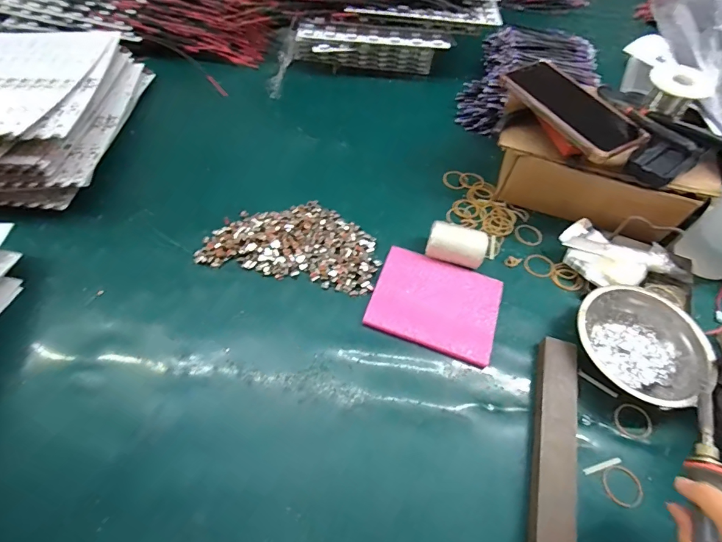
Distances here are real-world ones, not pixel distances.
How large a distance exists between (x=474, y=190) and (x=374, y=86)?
286 mm

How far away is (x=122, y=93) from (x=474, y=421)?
65.2 centimetres

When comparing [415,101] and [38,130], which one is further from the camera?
[415,101]

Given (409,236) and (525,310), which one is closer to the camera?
(525,310)

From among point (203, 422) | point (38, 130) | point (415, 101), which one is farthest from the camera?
point (415, 101)

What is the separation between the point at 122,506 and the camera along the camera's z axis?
0.325m

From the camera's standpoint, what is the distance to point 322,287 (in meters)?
0.447

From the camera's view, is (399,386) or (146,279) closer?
(399,386)

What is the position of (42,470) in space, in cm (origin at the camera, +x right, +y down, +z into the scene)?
(-26.9, 16.8, 32.9)

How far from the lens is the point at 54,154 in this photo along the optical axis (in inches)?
18.15

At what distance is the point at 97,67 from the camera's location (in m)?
0.543

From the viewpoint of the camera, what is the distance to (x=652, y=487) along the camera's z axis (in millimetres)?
347

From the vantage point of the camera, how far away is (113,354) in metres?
0.389

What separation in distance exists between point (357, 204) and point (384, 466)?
0.325 metres

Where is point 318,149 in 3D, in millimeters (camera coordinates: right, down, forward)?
(-63, -181, 580)

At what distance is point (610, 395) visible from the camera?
1.304 ft

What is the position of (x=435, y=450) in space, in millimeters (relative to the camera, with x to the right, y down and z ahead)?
(68, 165, 358)

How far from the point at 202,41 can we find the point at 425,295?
1.984 ft

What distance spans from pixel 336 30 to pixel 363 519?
0.684 metres

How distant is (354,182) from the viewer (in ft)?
1.813

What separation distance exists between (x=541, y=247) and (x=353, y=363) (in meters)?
0.289

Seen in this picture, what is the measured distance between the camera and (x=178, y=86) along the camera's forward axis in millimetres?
623

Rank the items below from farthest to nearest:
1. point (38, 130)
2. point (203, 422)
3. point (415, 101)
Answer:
point (415, 101), point (38, 130), point (203, 422)
